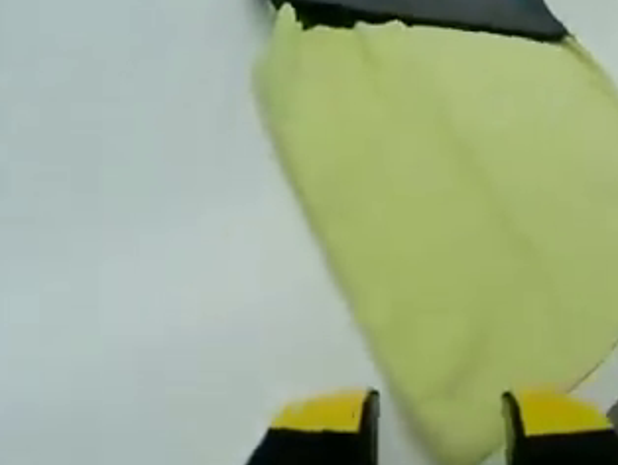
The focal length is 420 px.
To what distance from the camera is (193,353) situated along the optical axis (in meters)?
0.133

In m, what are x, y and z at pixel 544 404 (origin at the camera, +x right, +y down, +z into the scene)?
(0.059, 0.047, 0.090)

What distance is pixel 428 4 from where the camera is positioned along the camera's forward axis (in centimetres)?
27.3

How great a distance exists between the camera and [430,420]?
0.440 ft

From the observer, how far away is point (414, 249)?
17.0 cm

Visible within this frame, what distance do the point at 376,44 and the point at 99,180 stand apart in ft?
0.580

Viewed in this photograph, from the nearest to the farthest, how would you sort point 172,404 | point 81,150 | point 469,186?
point 172,404 < point 81,150 < point 469,186

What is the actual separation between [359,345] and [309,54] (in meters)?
0.156

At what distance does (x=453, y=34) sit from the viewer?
26.7 centimetres

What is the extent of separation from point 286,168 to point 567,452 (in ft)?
0.483

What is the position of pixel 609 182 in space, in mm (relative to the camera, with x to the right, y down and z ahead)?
(203, -35, 229)

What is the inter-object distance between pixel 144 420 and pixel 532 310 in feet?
0.543

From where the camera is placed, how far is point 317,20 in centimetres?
23.2

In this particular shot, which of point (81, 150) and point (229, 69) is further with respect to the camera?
point (229, 69)

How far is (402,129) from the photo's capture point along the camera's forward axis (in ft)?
0.670

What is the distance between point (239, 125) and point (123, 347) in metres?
0.107

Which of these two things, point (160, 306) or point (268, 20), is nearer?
point (160, 306)

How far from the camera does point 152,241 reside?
14.9 cm

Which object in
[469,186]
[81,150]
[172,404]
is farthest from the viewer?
[469,186]

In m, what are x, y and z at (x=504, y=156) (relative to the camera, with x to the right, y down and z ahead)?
(0.110, -0.044, 0.214)

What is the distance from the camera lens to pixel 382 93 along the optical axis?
0.215m

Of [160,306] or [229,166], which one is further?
[229,166]

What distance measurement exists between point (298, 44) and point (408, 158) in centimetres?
9.2
